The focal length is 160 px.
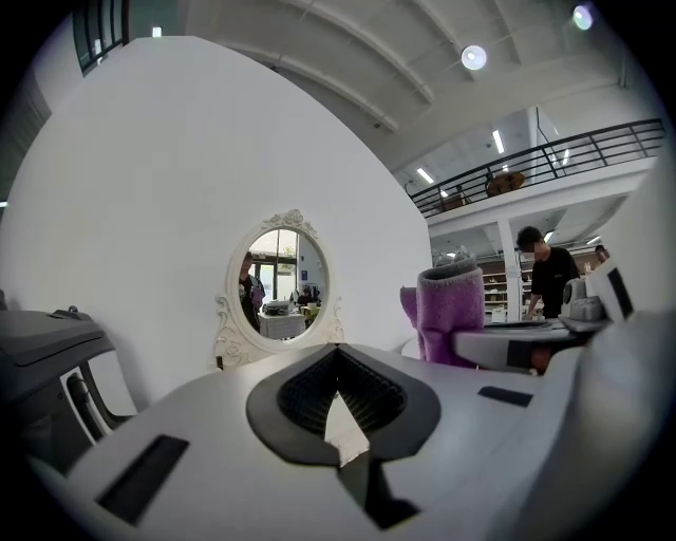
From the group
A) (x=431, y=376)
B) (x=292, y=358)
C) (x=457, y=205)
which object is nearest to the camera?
(x=431, y=376)

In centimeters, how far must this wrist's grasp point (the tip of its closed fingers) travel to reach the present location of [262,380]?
6.5

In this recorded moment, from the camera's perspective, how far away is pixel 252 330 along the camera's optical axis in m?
0.617

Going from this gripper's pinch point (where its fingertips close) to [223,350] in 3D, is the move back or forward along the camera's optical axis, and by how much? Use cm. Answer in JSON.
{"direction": "forward", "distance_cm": 41.1}

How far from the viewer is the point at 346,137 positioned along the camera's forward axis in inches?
44.49

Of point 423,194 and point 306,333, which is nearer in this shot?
point 306,333

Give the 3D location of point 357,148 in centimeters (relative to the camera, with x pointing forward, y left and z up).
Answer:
(118.7, -18.1, 103.4)

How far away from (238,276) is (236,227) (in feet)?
0.688

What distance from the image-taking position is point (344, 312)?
0.883 meters

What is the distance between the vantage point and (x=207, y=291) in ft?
1.720

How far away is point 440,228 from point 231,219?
3701 mm

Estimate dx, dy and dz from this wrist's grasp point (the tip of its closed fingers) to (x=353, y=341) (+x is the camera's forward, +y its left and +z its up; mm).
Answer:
(782, -91, -388)

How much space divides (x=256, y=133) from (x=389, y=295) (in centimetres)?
135.5

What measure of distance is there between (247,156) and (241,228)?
0.393 metres

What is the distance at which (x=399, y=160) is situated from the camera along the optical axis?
3939 millimetres

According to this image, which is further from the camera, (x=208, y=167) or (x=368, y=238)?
(x=368, y=238)

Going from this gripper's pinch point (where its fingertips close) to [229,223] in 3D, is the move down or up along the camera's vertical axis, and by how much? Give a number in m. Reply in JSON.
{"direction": "up", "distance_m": 0.242}

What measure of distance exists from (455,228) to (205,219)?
384.4 cm

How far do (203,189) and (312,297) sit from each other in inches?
28.76

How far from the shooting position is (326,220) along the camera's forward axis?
88.8 centimetres

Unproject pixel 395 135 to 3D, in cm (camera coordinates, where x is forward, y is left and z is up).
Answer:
(357.7, -165.5, 371.5)

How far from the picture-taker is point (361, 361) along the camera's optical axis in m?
0.081

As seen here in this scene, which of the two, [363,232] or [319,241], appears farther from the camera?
[363,232]

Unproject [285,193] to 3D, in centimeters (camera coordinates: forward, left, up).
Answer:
(75.5, 26.1, 37.9)

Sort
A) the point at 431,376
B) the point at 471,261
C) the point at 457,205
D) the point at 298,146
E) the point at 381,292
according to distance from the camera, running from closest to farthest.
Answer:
1. the point at 431,376
2. the point at 471,261
3. the point at 298,146
4. the point at 381,292
5. the point at 457,205

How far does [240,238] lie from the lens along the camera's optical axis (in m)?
0.618

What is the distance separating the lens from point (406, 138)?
3.559 meters
